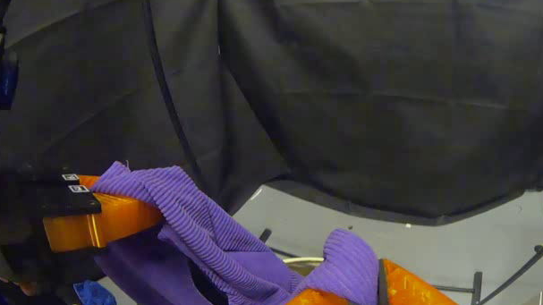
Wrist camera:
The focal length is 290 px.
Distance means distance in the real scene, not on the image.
Operator: How much distance lies between pixel (x=506, y=241) and pixel (x=440, y=216), point to point?
Robot: 37.2 centimeters
Operator: How much distance lies between pixel (x=487, y=273) and pixel (x=464, y=242), point to point?
Robot: 20.6 centimeters
Operator: How much distance lies between pixel (x=234, y=171) and pixel (x=377, y=210), point to point?
Robot: 70.5 centimeters
Operator: Tell me the distance from the viewpoint to pixel (x=300, y=105).
Robot: 112.7 centimeters
Operator: Camera-to-pixel (x=440, y=216) range?
Robot: 118.4 centimeters
